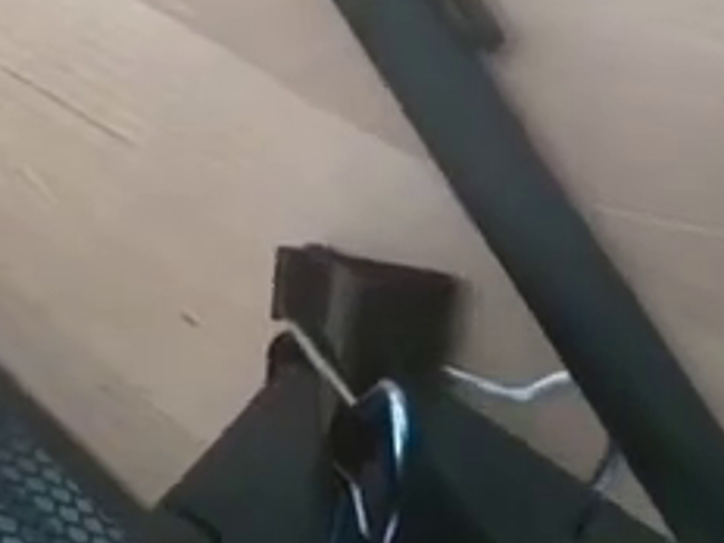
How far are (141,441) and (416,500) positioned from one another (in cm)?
5.6

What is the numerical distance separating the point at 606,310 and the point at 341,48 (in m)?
0.043

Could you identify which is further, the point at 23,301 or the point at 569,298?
the point at 23,301

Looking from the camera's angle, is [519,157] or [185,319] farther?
[185,319]

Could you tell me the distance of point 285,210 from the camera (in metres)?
0.126

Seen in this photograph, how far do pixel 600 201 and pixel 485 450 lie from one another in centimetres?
3.8

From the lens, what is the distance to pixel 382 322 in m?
0.113

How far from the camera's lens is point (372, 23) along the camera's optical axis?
114mm

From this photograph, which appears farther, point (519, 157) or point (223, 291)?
point (223, 291)

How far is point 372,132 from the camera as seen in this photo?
12.0 centimetres

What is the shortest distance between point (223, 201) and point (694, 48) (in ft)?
0.191

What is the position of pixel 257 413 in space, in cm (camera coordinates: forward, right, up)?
(8.9, -0.9, -1.2)

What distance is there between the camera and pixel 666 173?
0.354 ft

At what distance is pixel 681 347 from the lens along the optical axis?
4.27 inches

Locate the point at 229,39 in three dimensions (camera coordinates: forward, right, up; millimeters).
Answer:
(126, -17, 29)

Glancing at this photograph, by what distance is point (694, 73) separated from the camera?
106mm

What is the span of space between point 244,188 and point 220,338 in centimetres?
2.0

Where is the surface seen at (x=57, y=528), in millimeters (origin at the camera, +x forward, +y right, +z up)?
(134, -41, -34)

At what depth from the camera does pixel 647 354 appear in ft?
0.345

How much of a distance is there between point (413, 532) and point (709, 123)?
0.051m

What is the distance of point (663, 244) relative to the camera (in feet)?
0.357
